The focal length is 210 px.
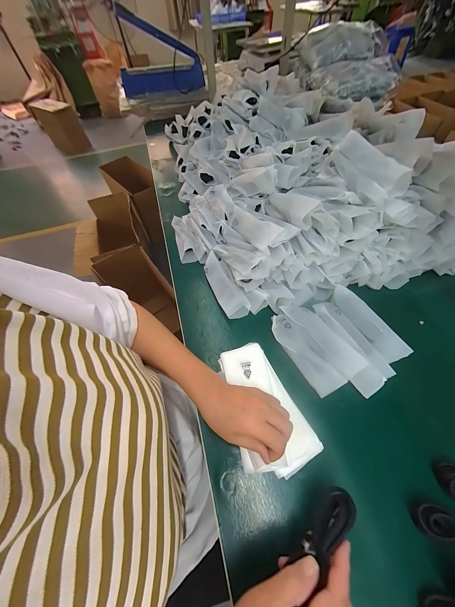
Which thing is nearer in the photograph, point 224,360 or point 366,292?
point 224,360

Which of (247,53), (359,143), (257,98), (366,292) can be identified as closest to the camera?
(359,143)

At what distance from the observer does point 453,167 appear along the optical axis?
318mm

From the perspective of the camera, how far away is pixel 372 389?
314 mm

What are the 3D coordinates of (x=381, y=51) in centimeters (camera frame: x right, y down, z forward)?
(60.1, -98.4, 82.8)

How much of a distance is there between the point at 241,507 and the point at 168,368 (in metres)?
0.201

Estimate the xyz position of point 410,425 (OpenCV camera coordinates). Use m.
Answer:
(0.288, 0.191, 0.334)

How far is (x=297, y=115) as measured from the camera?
0.528 meters

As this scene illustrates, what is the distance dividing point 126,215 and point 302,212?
1364 millimetres

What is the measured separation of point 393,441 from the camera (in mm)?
334

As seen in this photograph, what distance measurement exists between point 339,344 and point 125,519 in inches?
12.93

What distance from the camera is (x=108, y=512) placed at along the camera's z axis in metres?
0.158

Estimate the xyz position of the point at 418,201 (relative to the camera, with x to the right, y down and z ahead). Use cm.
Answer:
(33.1, -17.7, 36.8)

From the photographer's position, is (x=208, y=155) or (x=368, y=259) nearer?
(x=368, y=259)

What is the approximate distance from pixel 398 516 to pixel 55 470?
0.410m

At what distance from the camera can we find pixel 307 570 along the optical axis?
0.196 m

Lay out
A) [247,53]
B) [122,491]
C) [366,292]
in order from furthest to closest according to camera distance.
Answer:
[247,53]
[366,292]
[122,491]

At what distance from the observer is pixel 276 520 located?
26.3 cm

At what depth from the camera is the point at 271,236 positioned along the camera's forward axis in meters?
0.389

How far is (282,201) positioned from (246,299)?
0.692 ft

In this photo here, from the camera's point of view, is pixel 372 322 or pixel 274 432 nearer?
pixel 274 432

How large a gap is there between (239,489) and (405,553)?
0.210 meters

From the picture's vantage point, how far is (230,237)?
0.476 meters
